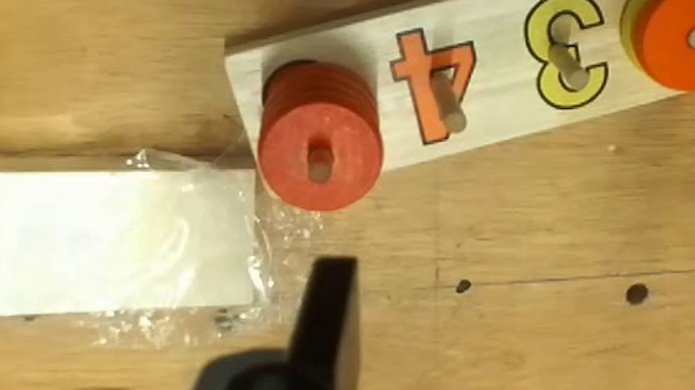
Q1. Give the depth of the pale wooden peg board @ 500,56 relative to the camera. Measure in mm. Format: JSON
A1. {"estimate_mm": 312}

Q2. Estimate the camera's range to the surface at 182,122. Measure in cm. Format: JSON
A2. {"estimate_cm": 33.5}

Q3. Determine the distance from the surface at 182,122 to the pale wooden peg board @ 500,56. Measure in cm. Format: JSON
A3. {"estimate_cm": 11.1}

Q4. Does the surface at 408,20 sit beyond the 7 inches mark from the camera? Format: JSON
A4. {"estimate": true}

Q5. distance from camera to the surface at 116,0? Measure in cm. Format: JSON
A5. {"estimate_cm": 31.7}

